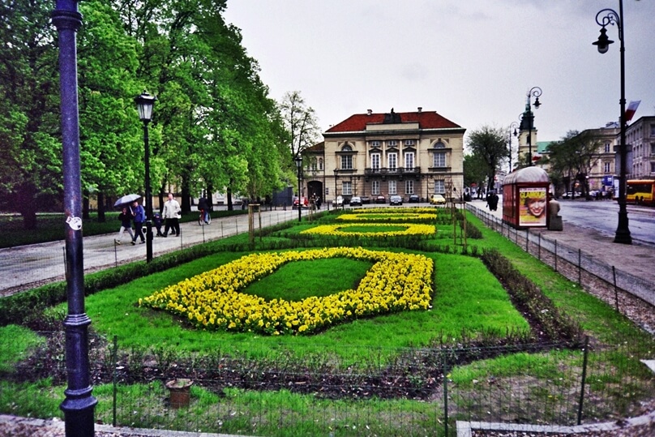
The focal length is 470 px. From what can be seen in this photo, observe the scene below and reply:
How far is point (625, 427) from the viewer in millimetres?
4676

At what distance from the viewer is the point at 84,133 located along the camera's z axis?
2230 cm

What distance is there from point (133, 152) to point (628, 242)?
958 inches

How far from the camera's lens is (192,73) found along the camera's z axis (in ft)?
115

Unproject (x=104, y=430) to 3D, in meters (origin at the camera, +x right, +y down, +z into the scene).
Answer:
(-2.25, 2.14, 4.79)

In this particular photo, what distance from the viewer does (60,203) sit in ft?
114

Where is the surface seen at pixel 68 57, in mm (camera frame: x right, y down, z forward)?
(-2188, -1363, 4000)

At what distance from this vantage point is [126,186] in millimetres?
24797

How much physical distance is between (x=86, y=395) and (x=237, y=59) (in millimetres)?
41791

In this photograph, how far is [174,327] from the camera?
27.8 ft

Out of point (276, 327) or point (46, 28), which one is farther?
point (46, 28)

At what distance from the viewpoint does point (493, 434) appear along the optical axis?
4.56m

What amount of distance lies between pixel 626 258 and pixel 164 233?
20463 mm

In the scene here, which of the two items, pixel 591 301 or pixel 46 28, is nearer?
pixel 591 301

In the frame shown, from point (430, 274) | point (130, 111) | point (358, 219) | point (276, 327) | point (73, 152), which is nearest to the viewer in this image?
point (73, 152)

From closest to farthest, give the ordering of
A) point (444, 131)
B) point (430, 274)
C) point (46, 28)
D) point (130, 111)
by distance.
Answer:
1. point (430, 274)
2. point (46, 28)
3. point (130, 111)
4. point (444, 131)

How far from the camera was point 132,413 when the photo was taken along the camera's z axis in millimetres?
5207

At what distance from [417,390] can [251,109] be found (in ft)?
123

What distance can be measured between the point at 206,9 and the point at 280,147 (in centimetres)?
2364

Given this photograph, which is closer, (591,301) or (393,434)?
(393,434)

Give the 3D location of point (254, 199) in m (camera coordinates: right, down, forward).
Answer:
(-7.39, -1.96, 47.69)

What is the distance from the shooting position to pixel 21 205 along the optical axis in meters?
26.5

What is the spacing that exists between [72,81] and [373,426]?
14.1 feet
